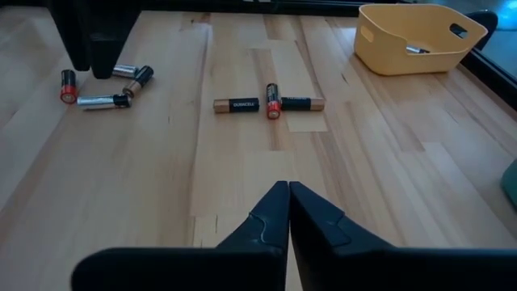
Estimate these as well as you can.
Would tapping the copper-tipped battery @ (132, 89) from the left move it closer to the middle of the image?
Yes
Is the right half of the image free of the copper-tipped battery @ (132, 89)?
Yes
